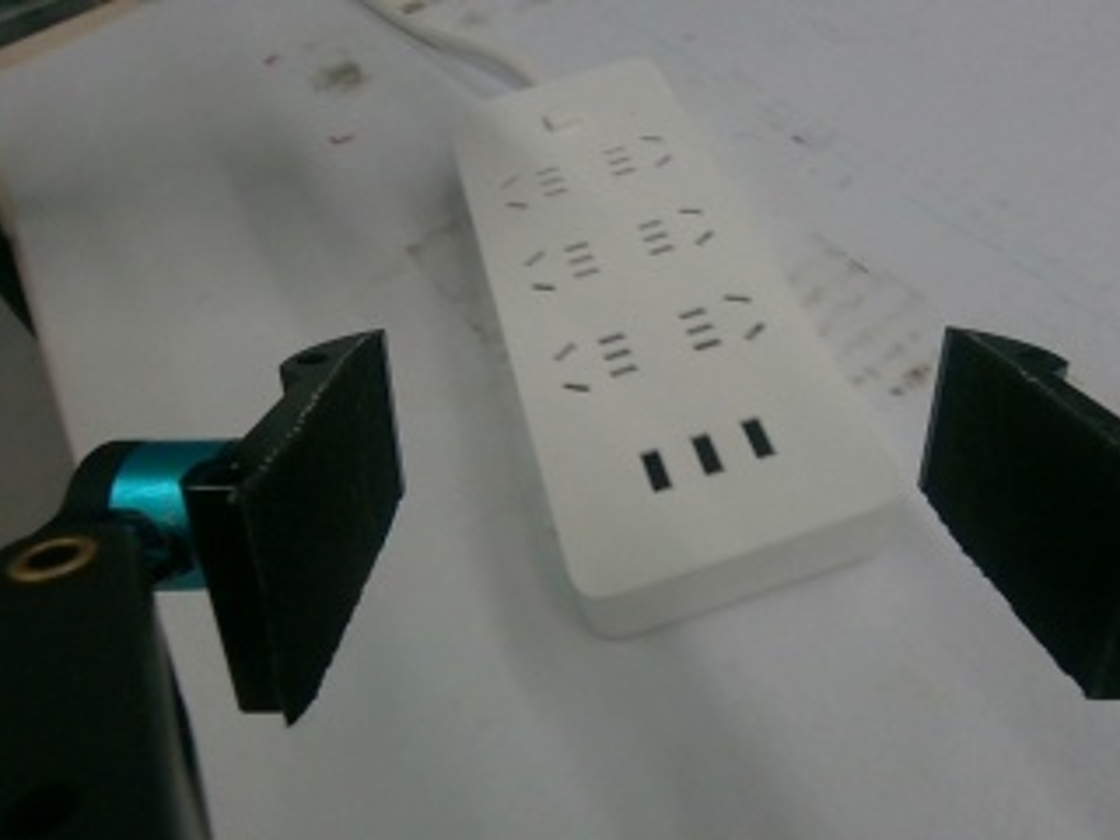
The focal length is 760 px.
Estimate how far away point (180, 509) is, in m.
0.080
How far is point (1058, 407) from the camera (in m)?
0.085
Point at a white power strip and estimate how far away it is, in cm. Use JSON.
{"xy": [722, 488], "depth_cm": 19.3}
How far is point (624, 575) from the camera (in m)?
0.182
